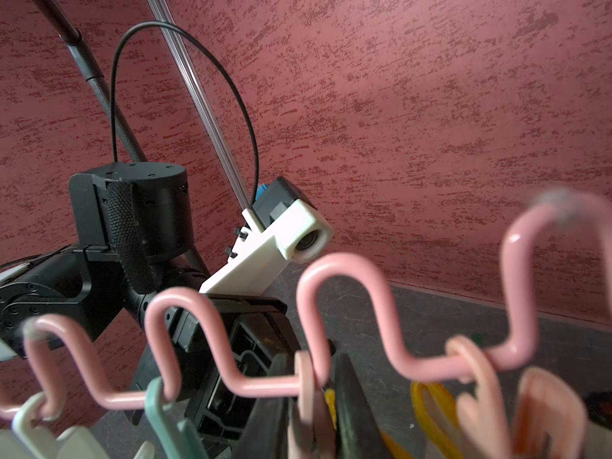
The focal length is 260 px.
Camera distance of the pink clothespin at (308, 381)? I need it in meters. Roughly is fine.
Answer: I'd say 0.08m.
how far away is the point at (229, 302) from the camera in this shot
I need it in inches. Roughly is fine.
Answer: About 6in.
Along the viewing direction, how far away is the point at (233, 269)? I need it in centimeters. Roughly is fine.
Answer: Its depth is about 16cm.
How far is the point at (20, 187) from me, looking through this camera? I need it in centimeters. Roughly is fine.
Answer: Maybe 60cm.
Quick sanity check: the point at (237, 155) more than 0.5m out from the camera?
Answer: yes
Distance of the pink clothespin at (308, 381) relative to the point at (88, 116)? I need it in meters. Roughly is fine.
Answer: Around 0.87m, point to point.
